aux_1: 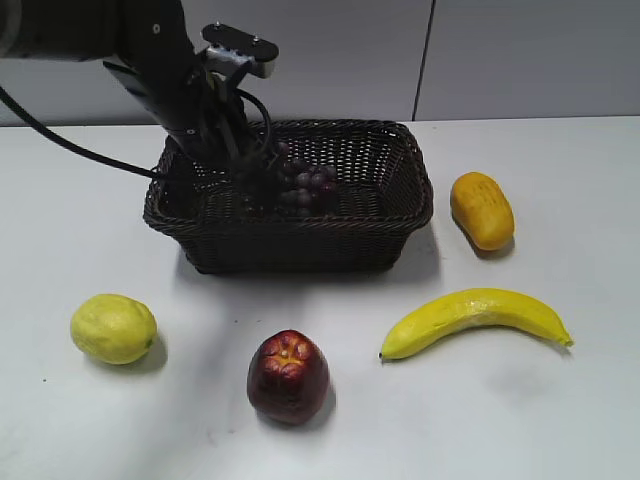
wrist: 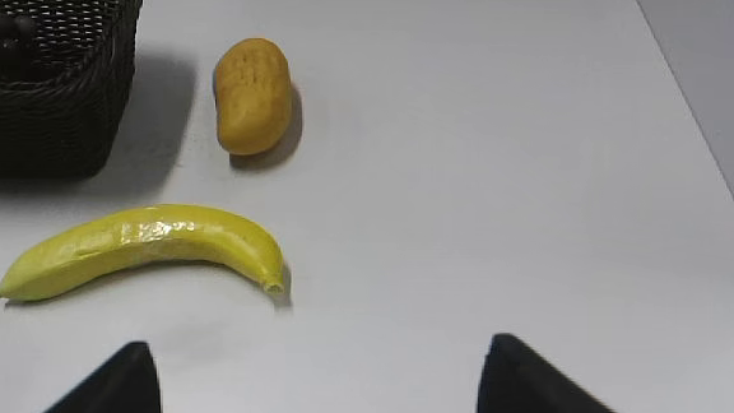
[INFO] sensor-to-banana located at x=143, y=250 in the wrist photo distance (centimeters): 41.9
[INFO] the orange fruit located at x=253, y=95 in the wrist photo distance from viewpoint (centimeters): 48.5
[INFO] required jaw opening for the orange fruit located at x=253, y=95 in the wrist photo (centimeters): 6.2
